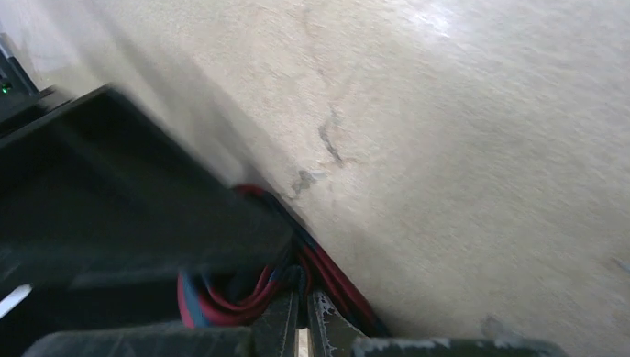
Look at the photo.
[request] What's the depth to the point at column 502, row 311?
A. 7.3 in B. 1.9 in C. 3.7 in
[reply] C
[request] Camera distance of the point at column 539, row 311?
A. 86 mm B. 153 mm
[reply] A
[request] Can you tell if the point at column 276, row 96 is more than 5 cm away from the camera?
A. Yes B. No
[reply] A
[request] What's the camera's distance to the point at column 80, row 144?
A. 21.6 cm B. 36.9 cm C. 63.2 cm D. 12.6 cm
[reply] D
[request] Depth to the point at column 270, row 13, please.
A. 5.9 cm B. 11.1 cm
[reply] B
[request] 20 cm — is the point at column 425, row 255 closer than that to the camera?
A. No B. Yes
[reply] B
